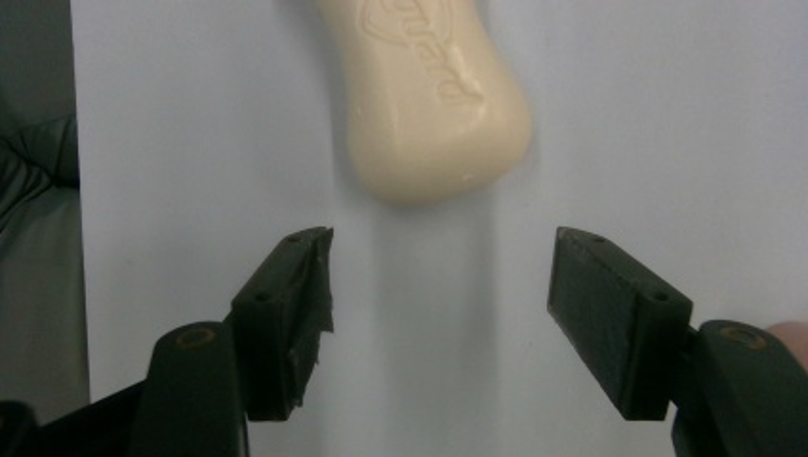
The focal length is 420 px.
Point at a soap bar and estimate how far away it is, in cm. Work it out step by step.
Position in the image: (439, 111)
Edge pixels: (348, 107), (509, 72)
Size in the image = sqrt((509 - 348)**2 + (107 - 72)**2) = 165 px
Real size ~ 4.2 cm
Distance from the camera = focal length * real size / size in the image = 420 * 4.2 / 165 = 10.7 cm
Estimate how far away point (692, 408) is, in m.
0.064
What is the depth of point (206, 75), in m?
0.128
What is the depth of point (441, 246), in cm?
13.6
